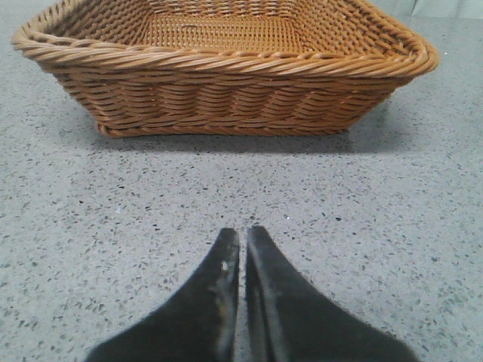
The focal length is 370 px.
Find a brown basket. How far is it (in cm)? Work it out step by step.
Pixel: (227, 84)
Edge pixels: (41, 68), (435, 68)
Apparent size = 435 - 41 = 394 px
Actual size ≈ 21.0 cm
Distance from the camera = focal length · actual size / apparent size = 370 · 21.0 / 394 = 19.7 cm
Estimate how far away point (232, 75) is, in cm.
19.6
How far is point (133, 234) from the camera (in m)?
0.175
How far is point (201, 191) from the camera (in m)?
0.204
